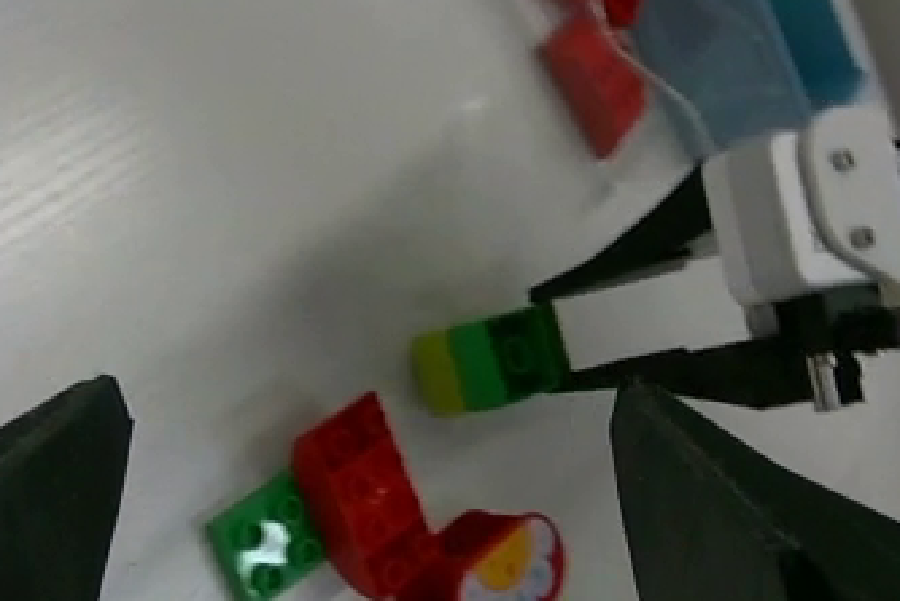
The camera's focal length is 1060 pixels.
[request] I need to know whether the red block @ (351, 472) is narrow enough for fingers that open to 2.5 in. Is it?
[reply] yes
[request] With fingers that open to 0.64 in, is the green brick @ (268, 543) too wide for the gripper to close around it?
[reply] yes
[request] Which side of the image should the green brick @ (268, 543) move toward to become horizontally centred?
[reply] right
